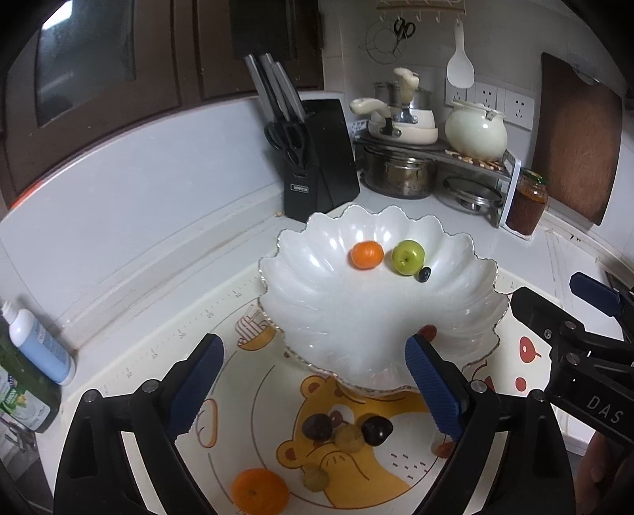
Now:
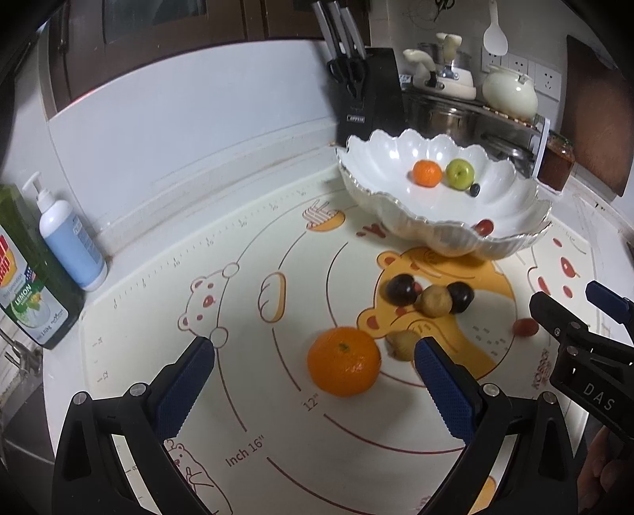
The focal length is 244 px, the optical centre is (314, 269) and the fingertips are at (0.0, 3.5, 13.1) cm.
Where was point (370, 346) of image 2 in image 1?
[279, 488]
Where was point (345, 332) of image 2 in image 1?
[254, 478]
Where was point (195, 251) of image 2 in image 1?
[143, 362]
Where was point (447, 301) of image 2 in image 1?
[357, 445]
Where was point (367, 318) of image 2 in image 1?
[286, 450]
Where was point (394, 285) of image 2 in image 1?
[309, 425]
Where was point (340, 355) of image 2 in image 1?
[251, 498]
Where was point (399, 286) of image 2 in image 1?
[313, 428]
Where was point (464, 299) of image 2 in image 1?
[380, 436]
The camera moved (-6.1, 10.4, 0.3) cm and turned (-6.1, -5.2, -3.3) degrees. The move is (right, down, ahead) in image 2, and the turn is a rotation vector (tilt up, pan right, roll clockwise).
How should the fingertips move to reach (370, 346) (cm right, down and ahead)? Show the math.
In image 1: (279, 488)
Lens distortion: too large to triangulate
Depth ~ 14.2 cm
Right of the camera ~ 3.5 cm
Down from the camera ~ 4.7 cm
From the fingertips = (right, down, depth) - fingertips = (3.5, 4.7, 14.2) - (0.0, 3.5, 13.1) = (3.5, 1.2, 1.1) cm
If I closed now, would that point be between the fingertips? maybe
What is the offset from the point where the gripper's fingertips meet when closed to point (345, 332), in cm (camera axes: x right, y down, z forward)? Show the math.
In image 1: (254, 478)
Lens distortion: too large to triangulate
Depth ~ 14.7 cm
Right of the camera ~ 2.0 cm
Down from the camera ~ 3.9 cm
From the fingertips = (right, down, depth) - fingertips = (2.0, 3.9, 14.7) - (0.0, 3.5, 13.1) = (2.0, 0.4, 1.6) cm
If I closed now, would that point be between the fingertips? maybe
